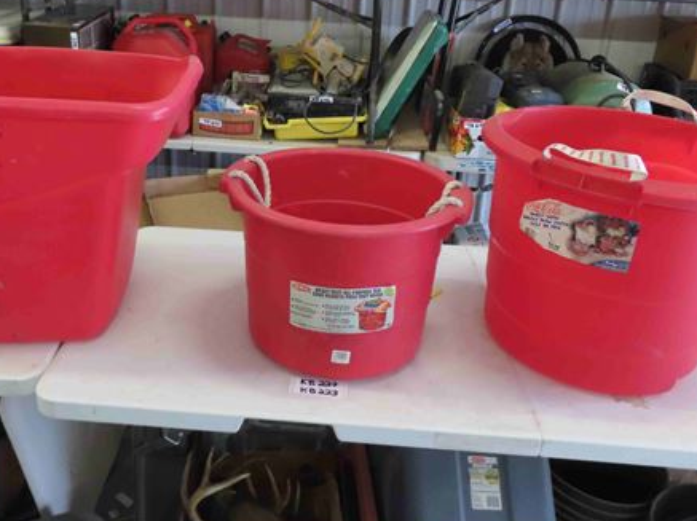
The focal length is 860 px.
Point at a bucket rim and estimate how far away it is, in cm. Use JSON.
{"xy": [345, 230], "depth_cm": 147.1}
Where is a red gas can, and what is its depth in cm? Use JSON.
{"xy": [241, 56], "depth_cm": 330.2}
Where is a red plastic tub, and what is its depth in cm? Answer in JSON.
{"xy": [340, 254], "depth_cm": 148.1}
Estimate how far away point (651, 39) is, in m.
3.545
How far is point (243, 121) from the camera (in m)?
2.960
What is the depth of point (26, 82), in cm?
178.7
